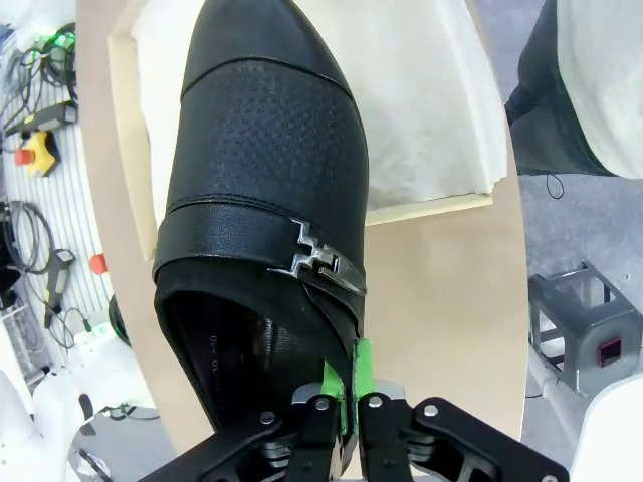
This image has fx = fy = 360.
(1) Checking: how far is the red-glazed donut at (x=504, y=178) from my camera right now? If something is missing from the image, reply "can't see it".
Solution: can't see it
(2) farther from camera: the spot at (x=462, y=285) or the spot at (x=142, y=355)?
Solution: the spot at (x=142, y=355)
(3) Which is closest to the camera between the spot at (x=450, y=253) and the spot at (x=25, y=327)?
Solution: the spot at (x=450, y=253)
